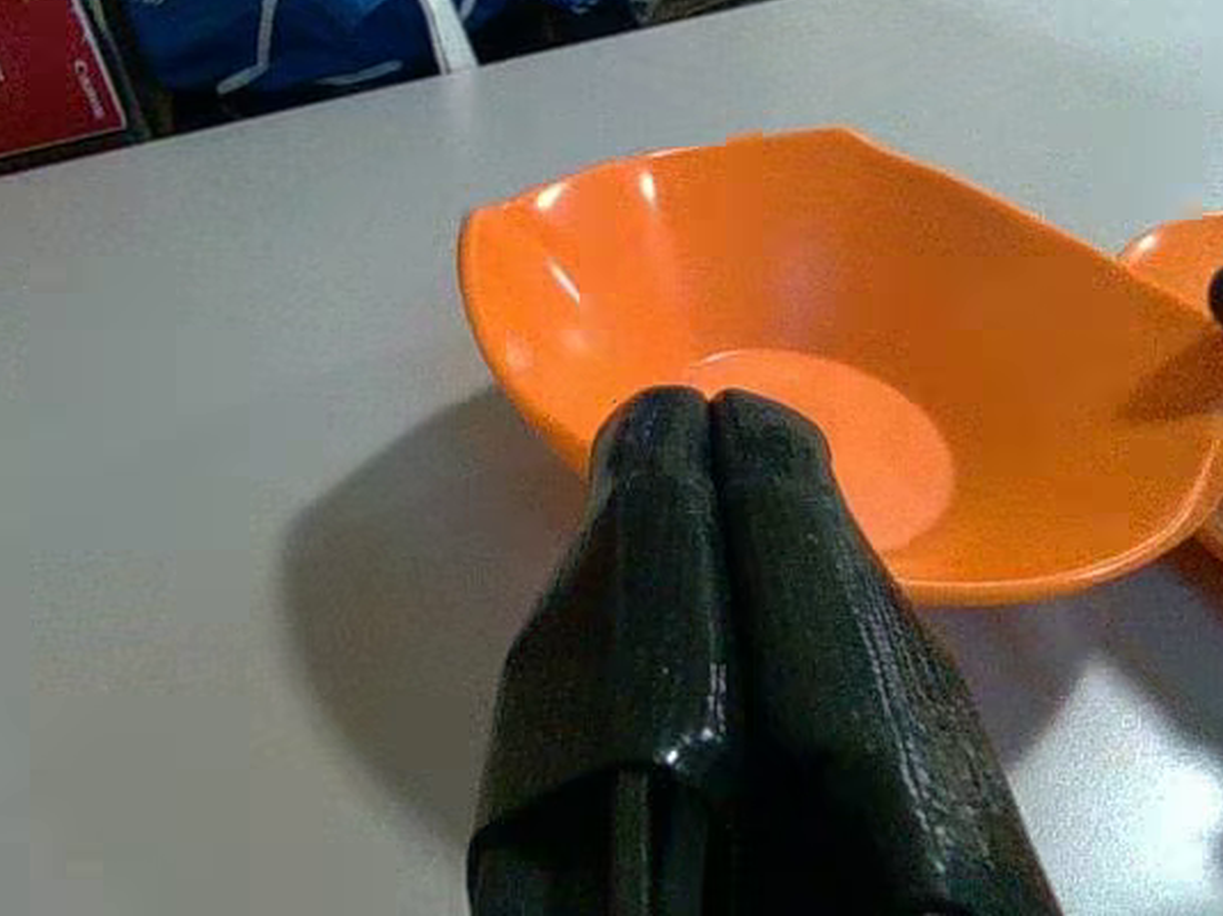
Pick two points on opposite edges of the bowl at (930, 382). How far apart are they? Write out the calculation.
True size: about 20.0 cm
Edge pixels: (477, 210), (1222, 493)
Size in pixels = sqrt((1222 - 477)^2 + (493 - 210)^2) = 797 px
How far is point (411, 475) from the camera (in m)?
0.283
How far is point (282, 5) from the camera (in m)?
0.566
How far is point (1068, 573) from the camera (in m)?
0.179
